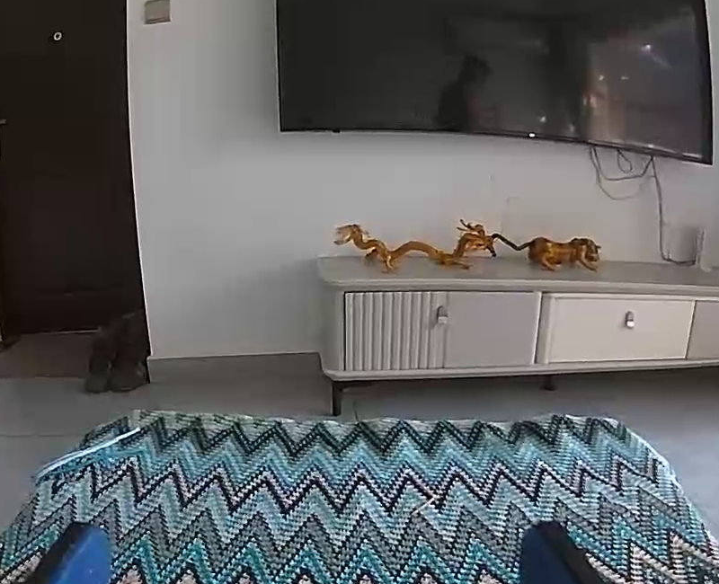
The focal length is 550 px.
Prompt: I need to know: is the point at (x=682, y=36) over 4 feet from the camera? Return a boolean.
Response: true

Prompt: Range to the point at (x=314, y=399)? I need it in feet.
Response: 5 feet

Prompt: Which is the more distant of the point at (x=158, y=247) and the point at (x=587, y=527)?
Response: the point at (x=158, y=247)

Prompt: What distance is the point at (x=242, y=117) from the camera at? I need it in feet.
Response: 5 feet

Prompt: Does the point at (x=28, y=464) appear closer to the camera than the point at (x=478, y=389) in this picture? Return a boolean.
Response: true

